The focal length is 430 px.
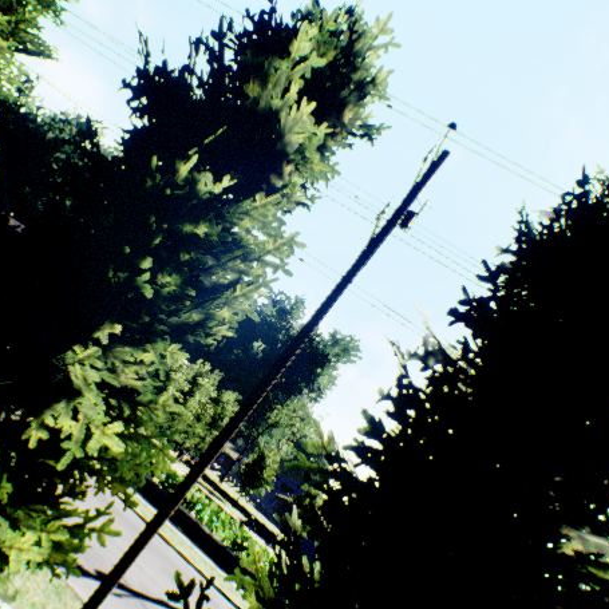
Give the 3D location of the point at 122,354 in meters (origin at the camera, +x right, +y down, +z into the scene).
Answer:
(-2.32, 0.63, 5.20)

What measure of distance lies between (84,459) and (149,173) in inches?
135

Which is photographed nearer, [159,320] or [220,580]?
[159,320]

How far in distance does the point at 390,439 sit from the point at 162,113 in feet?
17.1

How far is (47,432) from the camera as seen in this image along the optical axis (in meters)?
4.00

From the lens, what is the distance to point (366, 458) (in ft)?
14.5

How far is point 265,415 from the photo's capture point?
73026mm

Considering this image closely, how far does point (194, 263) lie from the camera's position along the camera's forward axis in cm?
488

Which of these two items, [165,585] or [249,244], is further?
[165,585]

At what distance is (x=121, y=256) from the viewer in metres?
4.39

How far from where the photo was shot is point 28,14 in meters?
7.16

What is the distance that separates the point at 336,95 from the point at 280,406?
65.2m

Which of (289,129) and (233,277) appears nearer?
(289,129)

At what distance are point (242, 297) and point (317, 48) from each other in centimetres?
383

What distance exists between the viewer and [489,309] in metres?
4.88

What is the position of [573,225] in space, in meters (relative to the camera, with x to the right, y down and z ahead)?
(3.52, -1.04, 6.07)

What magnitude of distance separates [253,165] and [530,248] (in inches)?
160

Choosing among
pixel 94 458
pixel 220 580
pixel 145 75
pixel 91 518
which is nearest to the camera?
pixel 91 518

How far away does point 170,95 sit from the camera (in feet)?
18.2

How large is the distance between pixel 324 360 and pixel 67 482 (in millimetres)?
75849

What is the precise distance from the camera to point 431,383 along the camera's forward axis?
17.6 ft

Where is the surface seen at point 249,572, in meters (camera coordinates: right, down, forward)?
(-2.56, 12.13, 19.07)

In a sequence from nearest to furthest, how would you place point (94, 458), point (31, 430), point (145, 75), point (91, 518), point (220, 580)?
point (31, 430)
point (91, 518)
point (94, 458)
point (145, 75)
point (220, 580)
